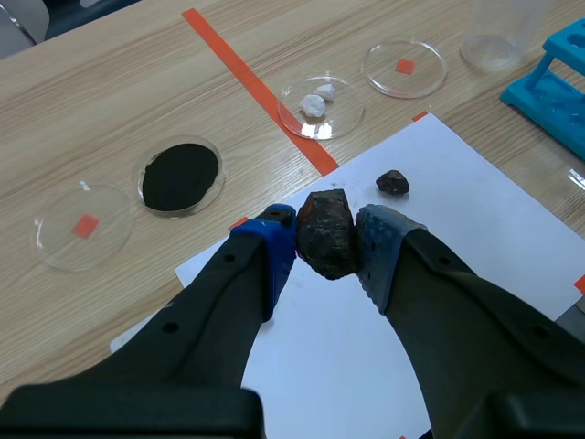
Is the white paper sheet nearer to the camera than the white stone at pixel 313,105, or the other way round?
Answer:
white paper sheet
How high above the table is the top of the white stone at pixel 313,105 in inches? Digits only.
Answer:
0.6
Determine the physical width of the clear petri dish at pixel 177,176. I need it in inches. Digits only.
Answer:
3.5
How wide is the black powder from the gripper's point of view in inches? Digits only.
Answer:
2.9
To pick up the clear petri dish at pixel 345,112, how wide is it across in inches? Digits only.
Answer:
3.5
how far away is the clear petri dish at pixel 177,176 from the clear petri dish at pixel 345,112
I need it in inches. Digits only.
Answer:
7.3
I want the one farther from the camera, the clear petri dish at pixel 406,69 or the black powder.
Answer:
clear petri dish
